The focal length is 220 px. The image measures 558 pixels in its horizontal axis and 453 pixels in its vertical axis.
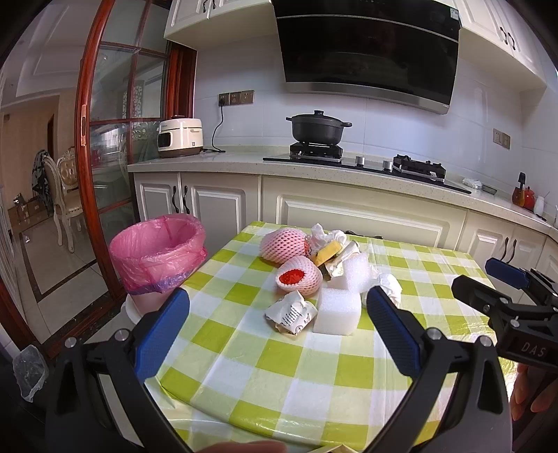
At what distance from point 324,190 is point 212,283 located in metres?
0.442

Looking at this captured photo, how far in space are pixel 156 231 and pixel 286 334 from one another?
464 mm

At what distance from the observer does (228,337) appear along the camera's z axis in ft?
0.991

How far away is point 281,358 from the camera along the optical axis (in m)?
0.272

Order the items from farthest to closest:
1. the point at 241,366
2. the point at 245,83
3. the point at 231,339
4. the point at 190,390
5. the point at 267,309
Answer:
the point at 245,83 > the point at 267,309 > the point at 231,339 > the point at 241,366 > the point at 190,390

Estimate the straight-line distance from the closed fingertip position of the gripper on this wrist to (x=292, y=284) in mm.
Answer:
229

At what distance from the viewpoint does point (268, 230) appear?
2.224 ft

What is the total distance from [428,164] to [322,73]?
0.674m

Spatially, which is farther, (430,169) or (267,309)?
(430,169)

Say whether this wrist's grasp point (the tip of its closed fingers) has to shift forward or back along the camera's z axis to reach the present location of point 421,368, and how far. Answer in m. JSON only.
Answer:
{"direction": "back", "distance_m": 0.076}

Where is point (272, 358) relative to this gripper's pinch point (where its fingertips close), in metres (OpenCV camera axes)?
(-0.009, 0.153, 0.141)

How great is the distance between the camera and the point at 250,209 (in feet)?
2.578

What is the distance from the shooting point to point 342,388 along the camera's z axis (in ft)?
0.728

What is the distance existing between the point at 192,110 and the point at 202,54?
1.501 feet

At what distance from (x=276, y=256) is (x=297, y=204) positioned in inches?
11.65

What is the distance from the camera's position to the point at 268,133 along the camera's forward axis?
121.0 cm

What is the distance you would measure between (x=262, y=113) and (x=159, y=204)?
796 millimetres

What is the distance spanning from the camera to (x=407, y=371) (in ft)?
0.204

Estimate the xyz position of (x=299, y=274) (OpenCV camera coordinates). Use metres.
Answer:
(0.035, 0.077, 0.358)

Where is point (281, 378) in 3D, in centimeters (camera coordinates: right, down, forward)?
(0.4, 20.3, 24.1)

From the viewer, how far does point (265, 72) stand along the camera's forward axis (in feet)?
3.468

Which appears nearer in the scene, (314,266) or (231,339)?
(231,339)

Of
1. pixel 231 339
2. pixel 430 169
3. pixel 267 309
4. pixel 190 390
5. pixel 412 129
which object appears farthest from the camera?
pixel 412 129

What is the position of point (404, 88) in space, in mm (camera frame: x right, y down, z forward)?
(629, -706, 768)

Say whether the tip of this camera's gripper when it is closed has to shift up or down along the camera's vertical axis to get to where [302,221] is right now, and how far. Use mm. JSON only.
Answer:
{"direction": "up", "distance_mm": 61}

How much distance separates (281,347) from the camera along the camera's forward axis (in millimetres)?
290

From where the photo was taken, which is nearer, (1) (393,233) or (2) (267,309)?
(2) (267,309)
